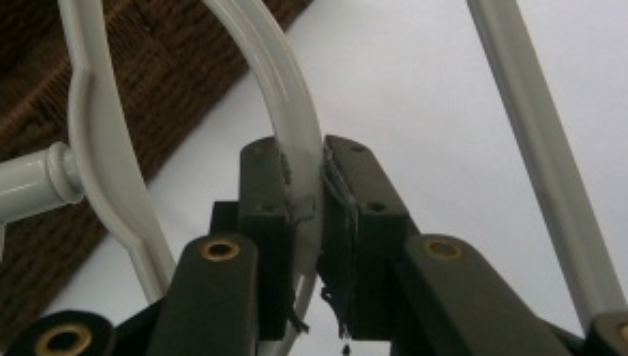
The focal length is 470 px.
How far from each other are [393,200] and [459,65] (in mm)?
256

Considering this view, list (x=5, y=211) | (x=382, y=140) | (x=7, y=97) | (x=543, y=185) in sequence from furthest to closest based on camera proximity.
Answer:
1. (x=7, y=97)
2. (x=382, y=140)
3. (x=543, y=185)
4. (x=5, y=211)

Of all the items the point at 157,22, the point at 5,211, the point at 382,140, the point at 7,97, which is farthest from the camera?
the point at 7,97

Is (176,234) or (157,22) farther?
(176,234)

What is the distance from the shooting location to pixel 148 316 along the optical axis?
64mm

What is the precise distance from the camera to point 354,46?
34.4cm

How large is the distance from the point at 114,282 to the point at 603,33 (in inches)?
13.73

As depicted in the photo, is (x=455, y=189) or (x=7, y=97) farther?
(x=7, y=97)

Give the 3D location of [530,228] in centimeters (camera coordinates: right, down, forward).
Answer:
(11.1, 2.5, 25.5)

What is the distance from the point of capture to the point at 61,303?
1.046ft

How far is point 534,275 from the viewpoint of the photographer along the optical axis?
24.5 cm

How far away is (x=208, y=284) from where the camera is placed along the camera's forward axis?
0.208 ft

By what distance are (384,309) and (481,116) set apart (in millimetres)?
237

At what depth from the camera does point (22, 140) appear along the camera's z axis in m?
0.24

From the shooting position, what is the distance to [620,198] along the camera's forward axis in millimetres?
250

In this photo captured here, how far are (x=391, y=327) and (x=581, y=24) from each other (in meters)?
0.29

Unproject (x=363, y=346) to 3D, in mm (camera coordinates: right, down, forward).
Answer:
(25, 87, 252)

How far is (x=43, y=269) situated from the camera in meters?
0.30

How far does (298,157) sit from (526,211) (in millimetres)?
207

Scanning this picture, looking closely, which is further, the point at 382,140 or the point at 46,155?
the point at 382,140

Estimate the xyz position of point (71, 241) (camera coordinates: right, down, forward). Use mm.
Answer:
(-165, 43, 305)

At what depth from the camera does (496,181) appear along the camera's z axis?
27.1cm

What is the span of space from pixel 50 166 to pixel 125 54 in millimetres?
217
